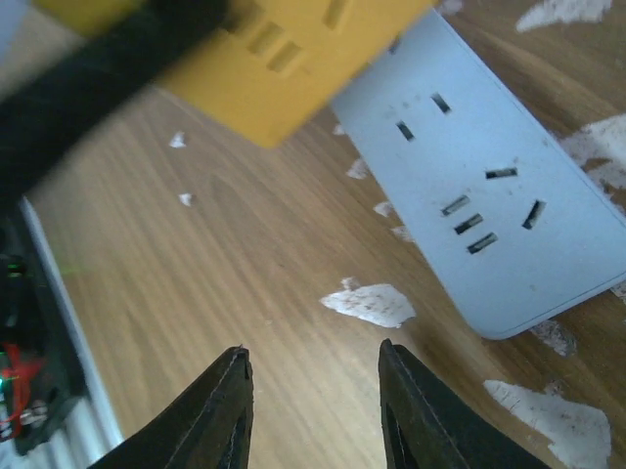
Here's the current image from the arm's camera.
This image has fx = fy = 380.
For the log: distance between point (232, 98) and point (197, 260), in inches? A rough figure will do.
Somewhere around 5 in.
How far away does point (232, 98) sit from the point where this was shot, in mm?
Approximately 85 mm.
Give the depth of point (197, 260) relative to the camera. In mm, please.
Close to 192 mm.
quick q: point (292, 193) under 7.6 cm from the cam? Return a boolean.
false
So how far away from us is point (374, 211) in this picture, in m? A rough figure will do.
About 0.15 m from the camera.
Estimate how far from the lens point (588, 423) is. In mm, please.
106 mm from the camera.
